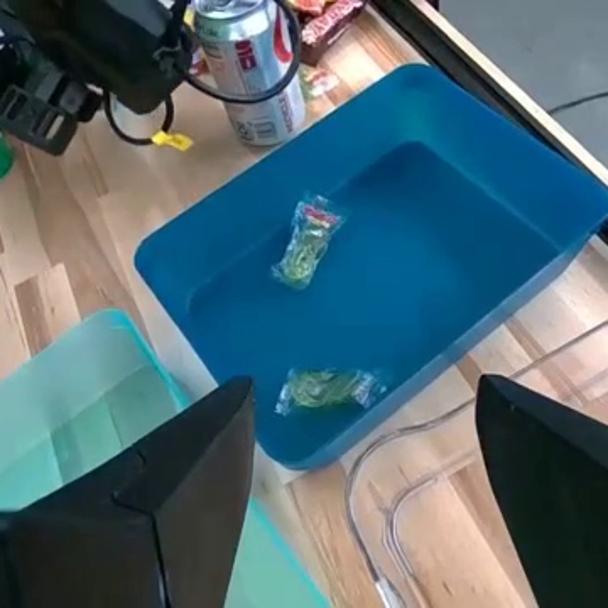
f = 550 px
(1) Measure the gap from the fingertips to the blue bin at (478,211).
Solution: approximately 33.3 centimeters
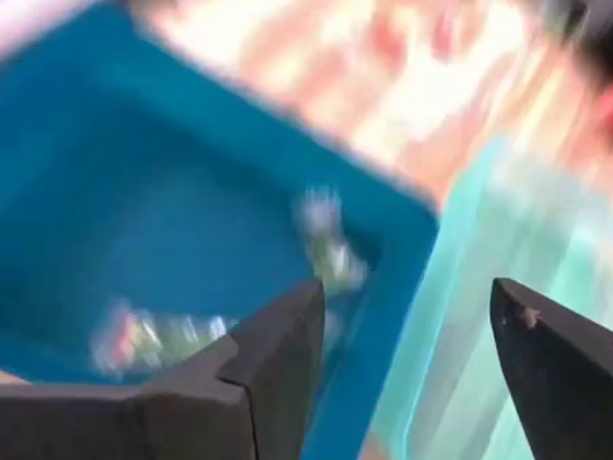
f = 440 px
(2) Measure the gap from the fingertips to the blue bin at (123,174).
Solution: approximately 25.5 centimeters
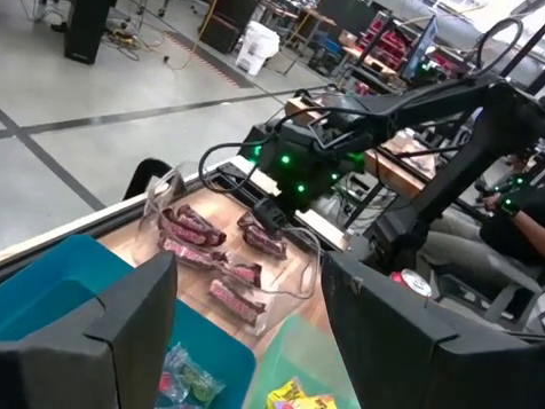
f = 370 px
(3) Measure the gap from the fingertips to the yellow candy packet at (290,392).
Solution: approximately 42.0 centimeters
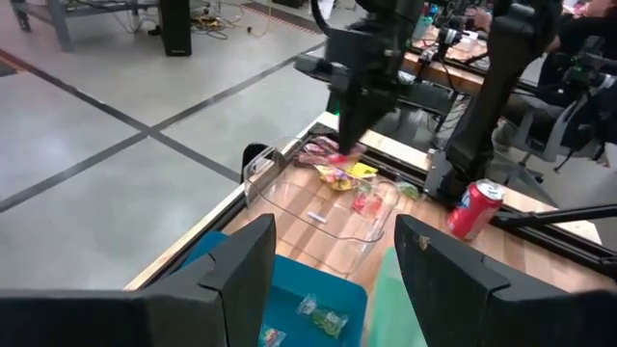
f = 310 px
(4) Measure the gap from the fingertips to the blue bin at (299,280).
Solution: approximately 39.5 centimeters
